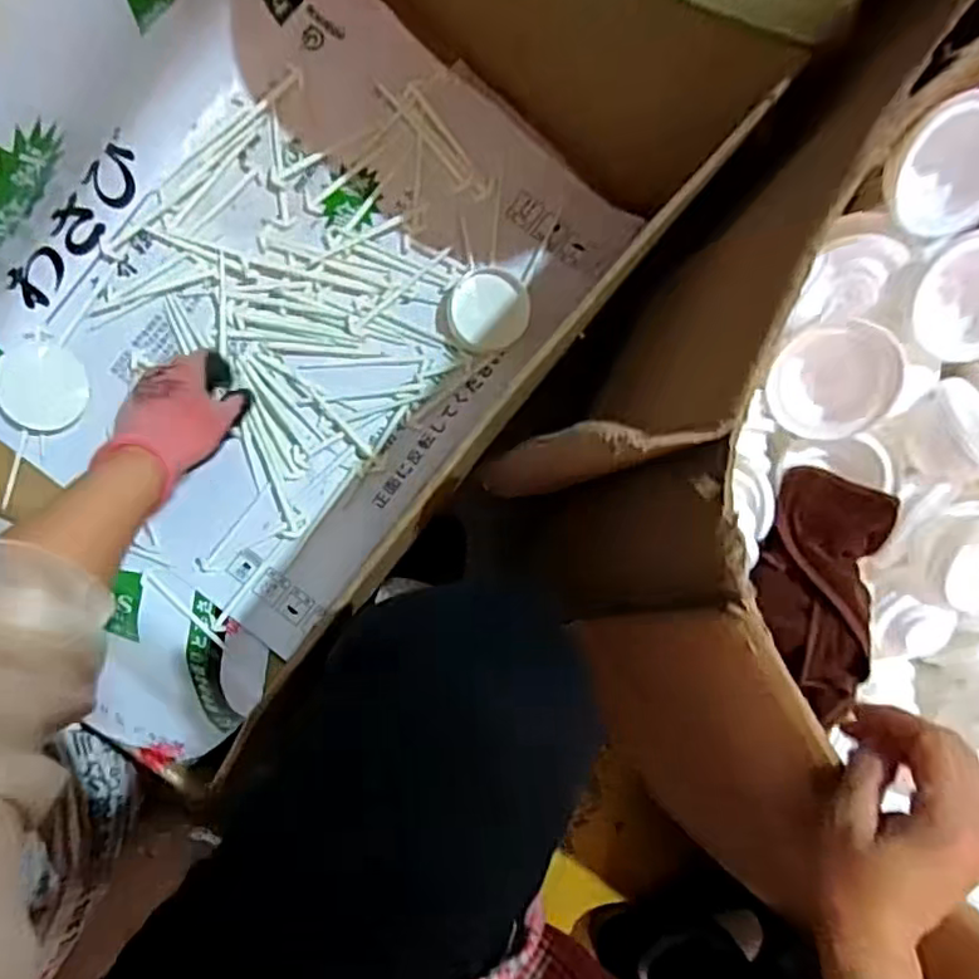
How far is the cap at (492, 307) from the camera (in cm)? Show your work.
Edges: (442, 312), (531, 312)
True span: about 8.9 cm
Span in pixels = 531 - 442 = 89 px
Focal length: about 720 px
Depth = focal length * true span / span in pixels = 720 * 8.9 / 89 = 72.0 cm
